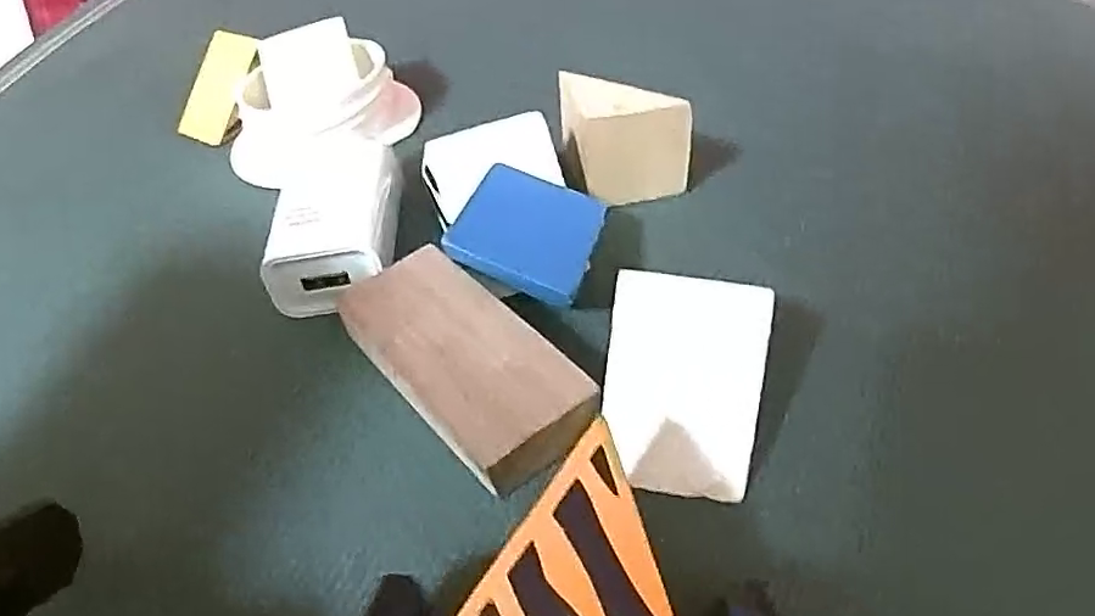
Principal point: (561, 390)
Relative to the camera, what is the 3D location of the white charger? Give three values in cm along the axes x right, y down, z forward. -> (-5.5, -3.4, 16.5)
